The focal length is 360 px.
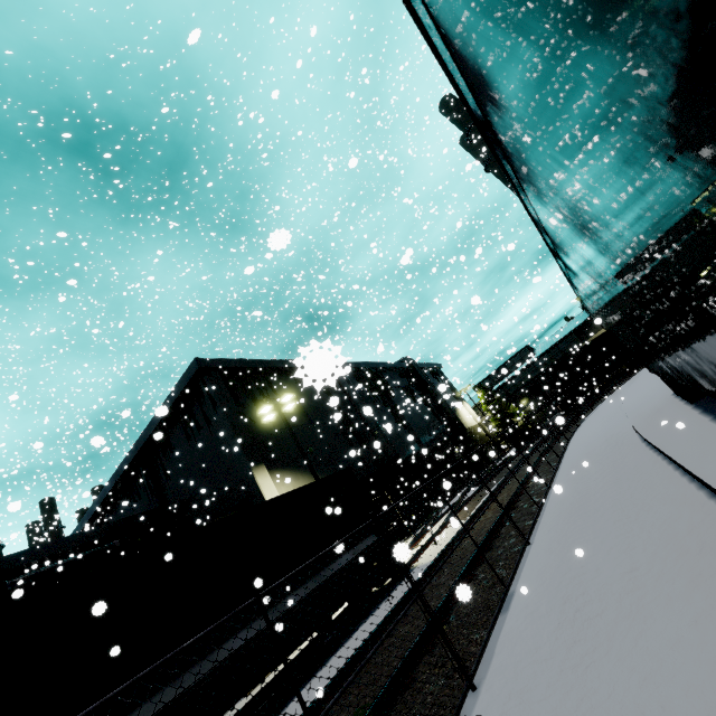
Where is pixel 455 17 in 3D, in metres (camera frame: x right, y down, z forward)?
(0.38, -1.32, 1.39)

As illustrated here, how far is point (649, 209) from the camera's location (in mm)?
1439

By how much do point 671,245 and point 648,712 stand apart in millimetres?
3902

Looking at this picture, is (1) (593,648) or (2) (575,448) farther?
(2) (575,448)

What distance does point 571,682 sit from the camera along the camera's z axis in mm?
3801

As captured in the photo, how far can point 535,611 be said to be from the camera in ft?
16.3

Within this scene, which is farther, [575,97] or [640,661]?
[640,661]

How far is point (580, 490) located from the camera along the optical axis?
8.91m

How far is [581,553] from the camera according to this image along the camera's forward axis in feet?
14.1

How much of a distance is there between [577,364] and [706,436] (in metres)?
32.7

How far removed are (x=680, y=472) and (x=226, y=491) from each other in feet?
71.0

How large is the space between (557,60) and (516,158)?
1.55 m

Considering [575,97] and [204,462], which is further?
[204,462]

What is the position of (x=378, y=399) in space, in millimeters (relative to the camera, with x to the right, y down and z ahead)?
(2123, 4303, 36719)

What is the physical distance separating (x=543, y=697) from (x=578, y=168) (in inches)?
195

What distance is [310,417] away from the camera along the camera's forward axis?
27562 millimetres

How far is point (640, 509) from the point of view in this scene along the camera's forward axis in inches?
261

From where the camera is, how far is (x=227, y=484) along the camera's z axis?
2197 cm

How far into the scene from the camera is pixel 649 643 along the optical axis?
143 inches

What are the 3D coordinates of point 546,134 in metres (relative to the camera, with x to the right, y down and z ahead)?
(0.87, -1.03, 1.65)

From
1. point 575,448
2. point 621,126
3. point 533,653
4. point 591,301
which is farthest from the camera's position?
point 575,448

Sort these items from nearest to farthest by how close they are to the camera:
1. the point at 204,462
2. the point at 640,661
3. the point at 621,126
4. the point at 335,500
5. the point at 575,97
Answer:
the point at 621,126
the point at 575,97
the point at 640,661
the point at 335,500
the point at 204,462

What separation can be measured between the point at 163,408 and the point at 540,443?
24306 millimetres
